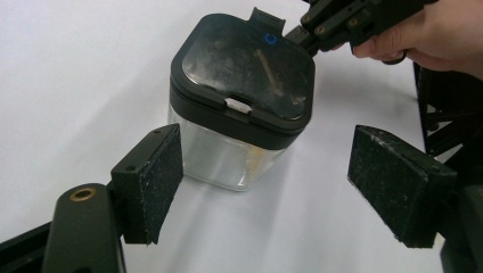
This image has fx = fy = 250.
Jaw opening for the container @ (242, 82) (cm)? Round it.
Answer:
7
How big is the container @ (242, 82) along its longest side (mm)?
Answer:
114
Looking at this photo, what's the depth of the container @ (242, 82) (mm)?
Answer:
128
